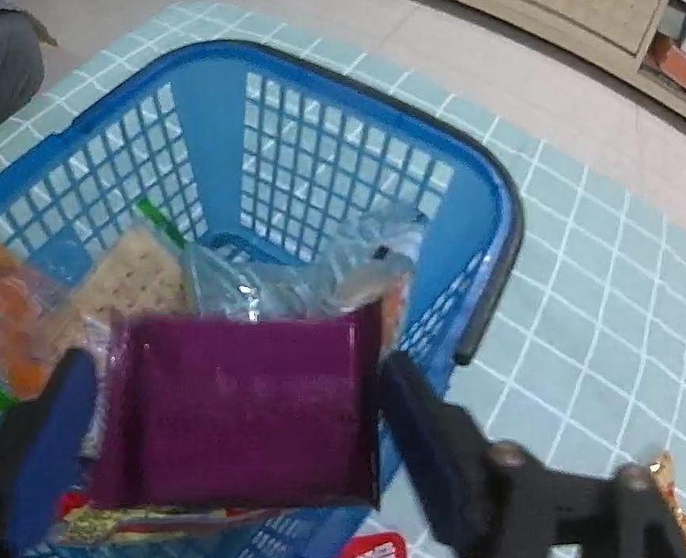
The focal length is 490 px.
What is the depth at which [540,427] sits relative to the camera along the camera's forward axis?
257 millimetres

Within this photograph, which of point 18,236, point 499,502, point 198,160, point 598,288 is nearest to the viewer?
point 499,502

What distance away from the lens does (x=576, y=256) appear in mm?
323

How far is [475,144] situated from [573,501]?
14.3 centimetres

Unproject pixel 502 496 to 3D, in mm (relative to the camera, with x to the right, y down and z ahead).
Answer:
(29, 37, 76)

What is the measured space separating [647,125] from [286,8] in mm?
1082

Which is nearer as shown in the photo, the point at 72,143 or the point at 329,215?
the point at 72,143

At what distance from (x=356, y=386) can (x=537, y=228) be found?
0.255 metres

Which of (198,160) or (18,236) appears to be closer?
(18,236)

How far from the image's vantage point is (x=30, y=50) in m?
0.510

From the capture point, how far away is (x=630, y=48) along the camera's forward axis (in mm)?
1105

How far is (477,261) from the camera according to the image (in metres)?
0.166

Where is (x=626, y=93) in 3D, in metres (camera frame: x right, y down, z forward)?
(0.878, -0.504, 1.198)

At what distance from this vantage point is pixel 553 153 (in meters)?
0.374

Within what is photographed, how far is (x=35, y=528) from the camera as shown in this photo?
2.53 inches

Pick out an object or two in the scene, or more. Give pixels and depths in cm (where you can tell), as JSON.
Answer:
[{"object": "orange-yellow packet", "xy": [666, 489]}, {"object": "purple packet", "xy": [243, 413], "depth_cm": 11.9}, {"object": "cracker pack", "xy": [132, 278], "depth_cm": 21.8}]

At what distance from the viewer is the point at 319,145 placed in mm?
222

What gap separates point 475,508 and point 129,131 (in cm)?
20.2
